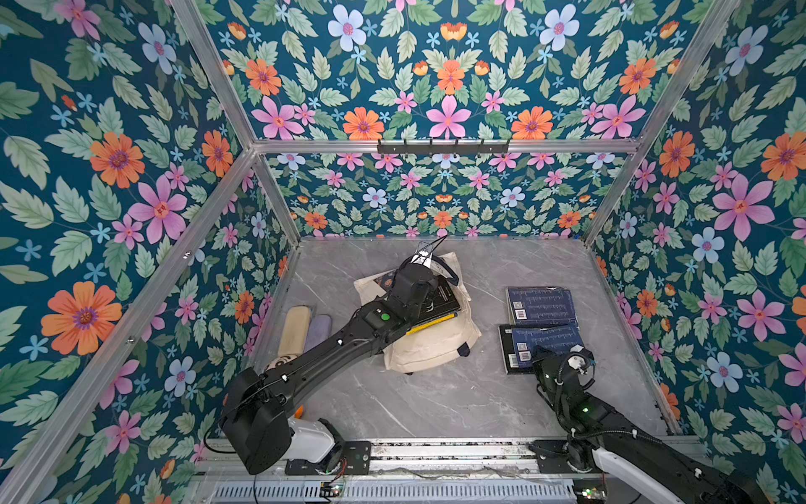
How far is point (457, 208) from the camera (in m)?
1.160
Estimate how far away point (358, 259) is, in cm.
116.5
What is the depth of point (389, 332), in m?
0.553
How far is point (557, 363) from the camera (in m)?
0.669
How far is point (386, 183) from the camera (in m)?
1.073
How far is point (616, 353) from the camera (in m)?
0.929
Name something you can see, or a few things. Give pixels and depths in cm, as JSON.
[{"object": "dark blue barcode book", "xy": [546, 305], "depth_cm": 97.2}, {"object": "beige glasses case", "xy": [297, 323], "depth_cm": 95.4}]
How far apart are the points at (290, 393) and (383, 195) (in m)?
0.814
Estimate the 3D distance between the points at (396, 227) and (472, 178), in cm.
35.6
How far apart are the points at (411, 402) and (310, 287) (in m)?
0.529
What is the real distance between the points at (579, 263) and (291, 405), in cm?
108.1
